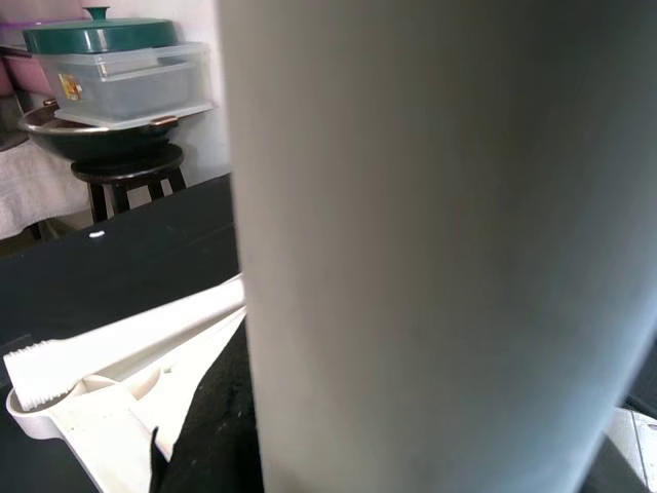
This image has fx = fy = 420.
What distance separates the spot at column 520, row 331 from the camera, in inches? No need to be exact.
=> I'd estimate 2 inches.
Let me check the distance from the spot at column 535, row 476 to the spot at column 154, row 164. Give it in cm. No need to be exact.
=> Straight line: 95 centimetres.
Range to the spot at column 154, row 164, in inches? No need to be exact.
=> Estimated at 35 inches.
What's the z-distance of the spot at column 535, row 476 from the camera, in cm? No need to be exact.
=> It's about 6 centimetres away.
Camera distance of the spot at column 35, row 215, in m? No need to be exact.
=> Roughly 0.96 metres from the viewpoint.
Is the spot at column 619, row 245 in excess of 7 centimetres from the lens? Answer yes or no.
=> No
